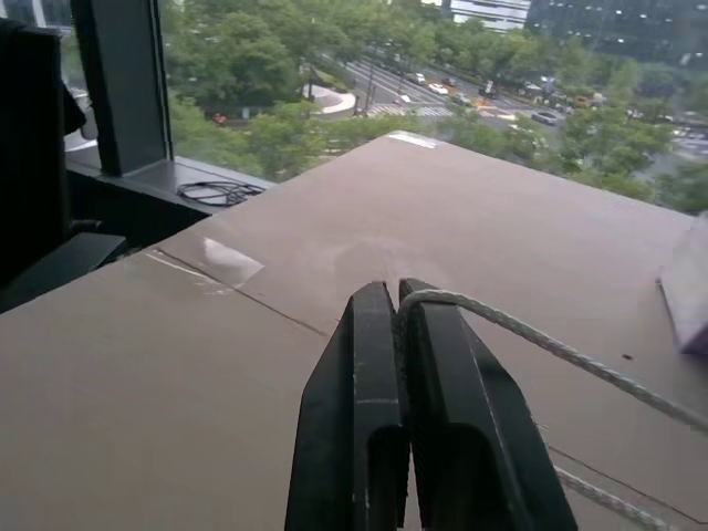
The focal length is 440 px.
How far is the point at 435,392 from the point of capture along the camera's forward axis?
0.062 m

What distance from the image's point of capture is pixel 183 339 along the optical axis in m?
0.273

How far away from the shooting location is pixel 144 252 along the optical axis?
1.146 ft

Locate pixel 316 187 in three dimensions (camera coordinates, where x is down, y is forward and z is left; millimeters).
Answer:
(-95, 523, 44)

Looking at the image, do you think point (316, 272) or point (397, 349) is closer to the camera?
point (397, 349)

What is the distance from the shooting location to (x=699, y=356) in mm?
340

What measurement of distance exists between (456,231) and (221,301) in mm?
270

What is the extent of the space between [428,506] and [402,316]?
0.031 metres

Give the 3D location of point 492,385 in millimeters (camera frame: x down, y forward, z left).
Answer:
(18, 66, -21)

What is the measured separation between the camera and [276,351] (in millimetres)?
275

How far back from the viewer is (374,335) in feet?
0.242

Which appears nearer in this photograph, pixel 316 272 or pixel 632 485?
pixel 632 485

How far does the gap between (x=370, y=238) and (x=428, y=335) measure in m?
0.362

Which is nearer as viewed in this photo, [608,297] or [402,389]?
[402,389]

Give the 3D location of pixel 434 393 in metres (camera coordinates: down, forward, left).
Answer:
(0.018, 0.063, -0.012)

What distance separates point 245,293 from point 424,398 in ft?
0.889

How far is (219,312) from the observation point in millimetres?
300

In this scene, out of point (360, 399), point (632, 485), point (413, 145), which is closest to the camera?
point (360, 399)

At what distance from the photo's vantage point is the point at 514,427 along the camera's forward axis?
0.061 metres

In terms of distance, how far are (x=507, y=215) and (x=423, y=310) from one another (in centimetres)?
49.4

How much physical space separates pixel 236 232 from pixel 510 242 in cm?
28.4

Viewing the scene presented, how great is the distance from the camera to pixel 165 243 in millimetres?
363

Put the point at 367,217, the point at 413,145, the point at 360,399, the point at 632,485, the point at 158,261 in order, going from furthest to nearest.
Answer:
the point at 413,145
the point at 367,217
the point at 158,261
the point at 632,485
the point at 360,399
